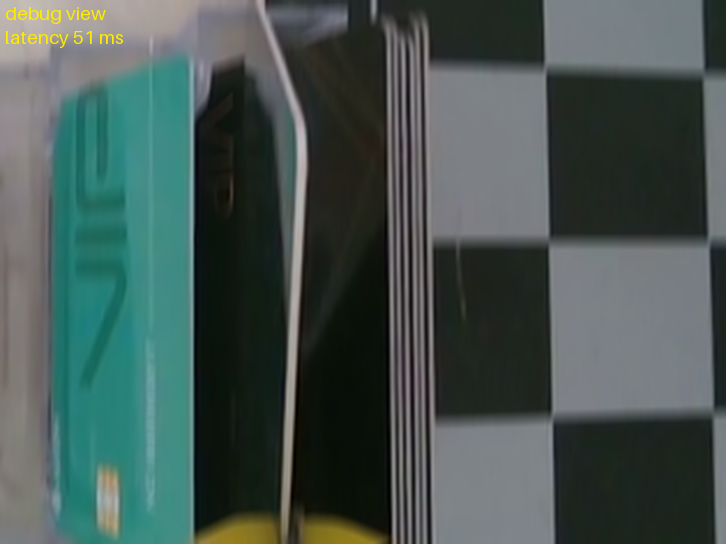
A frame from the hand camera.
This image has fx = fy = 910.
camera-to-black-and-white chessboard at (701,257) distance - 219 mm
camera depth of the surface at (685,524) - 218 mm
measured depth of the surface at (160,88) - 143 mm
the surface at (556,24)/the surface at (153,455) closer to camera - the surface at (153,455)
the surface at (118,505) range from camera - 155 mm
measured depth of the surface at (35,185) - 175 mm
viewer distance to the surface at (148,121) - 146 mm
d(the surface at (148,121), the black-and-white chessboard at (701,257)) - 137 mm
